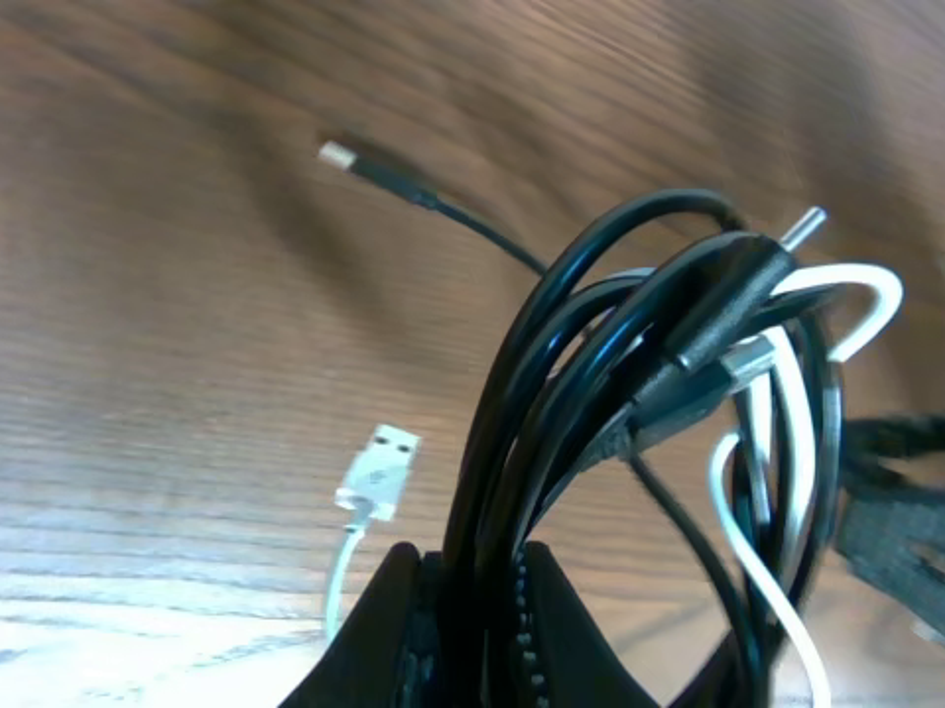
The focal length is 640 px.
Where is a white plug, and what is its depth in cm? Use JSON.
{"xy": [375, 480], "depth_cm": 25.5}
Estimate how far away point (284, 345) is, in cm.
23.9
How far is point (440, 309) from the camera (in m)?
0.268
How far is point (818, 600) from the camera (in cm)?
38.3
